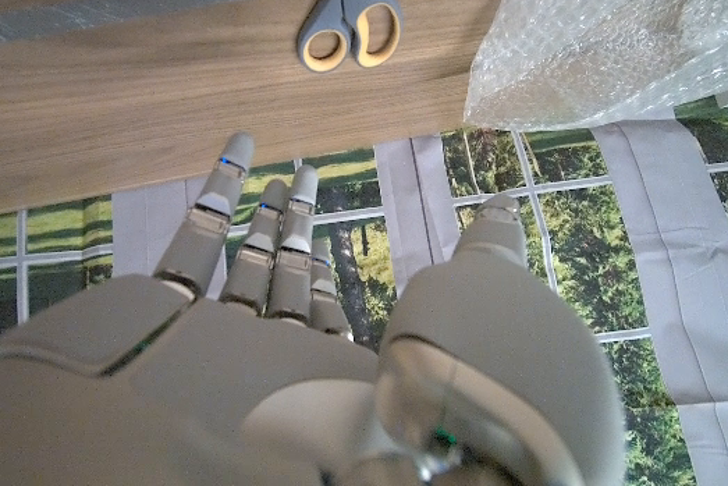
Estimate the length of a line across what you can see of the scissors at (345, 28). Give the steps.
True size ≈ 8.0 cm
Edges: (301, 28), (400, 28)
Size in the image = 400 − 301 = 99 px
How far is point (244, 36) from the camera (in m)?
0.230
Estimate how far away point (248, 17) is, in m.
0.215
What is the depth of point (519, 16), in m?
0.227
